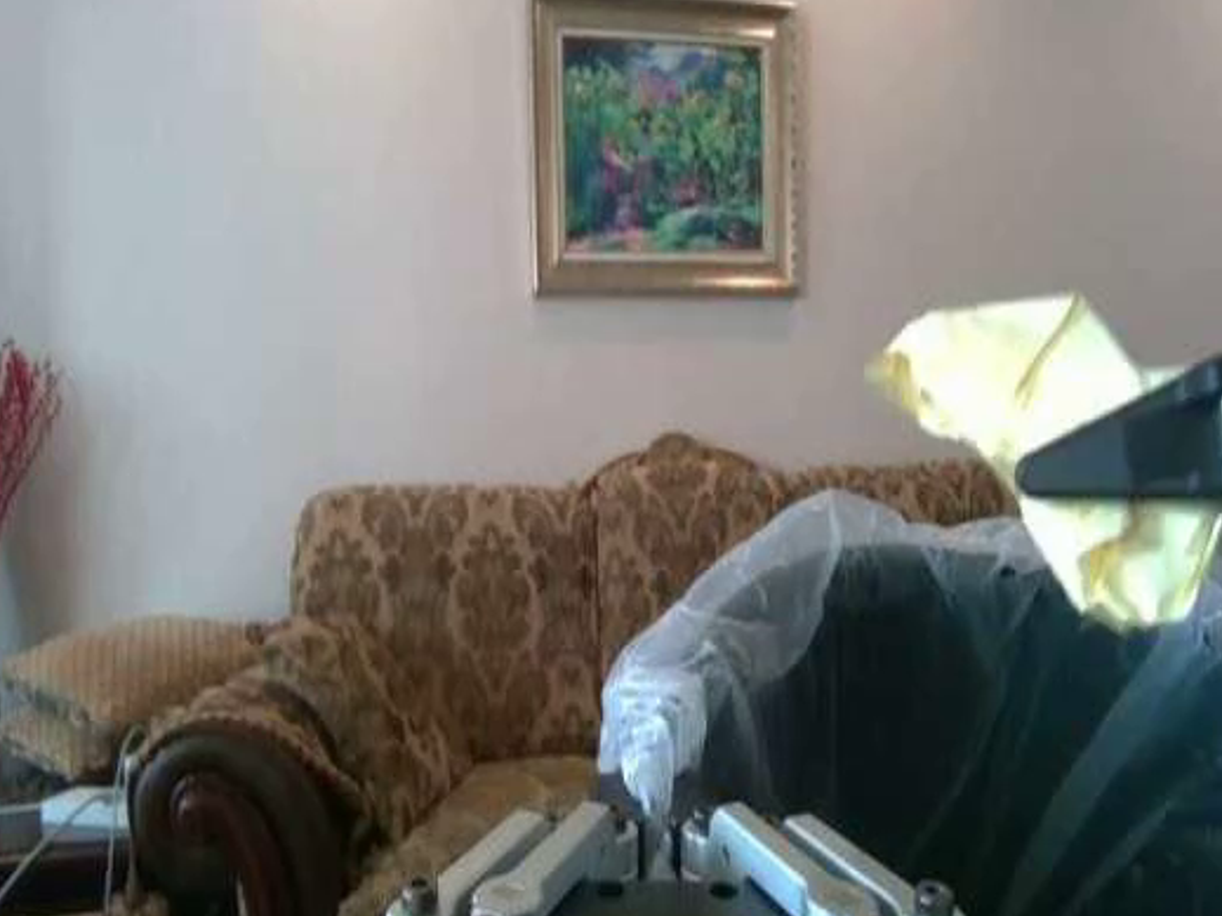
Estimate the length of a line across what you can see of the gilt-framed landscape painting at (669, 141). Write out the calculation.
Actual size ~ 80.5 cm
Edges: (533, 141), (799, 141)
Apparent size = 799 - 533 = 266 px
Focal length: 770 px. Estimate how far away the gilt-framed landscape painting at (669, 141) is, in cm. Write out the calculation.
Distance = focal length * actual size / apparent size = 770 * 80.5 / 266 = 233.0 cm
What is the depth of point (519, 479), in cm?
223.0
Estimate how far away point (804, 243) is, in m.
2.368
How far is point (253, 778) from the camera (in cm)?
125.8
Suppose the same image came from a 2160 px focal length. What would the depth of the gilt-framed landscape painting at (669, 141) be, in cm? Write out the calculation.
Distance = focal length * actual size / apparent size = 2160 * 80.5 / 266 = 653.7 cm
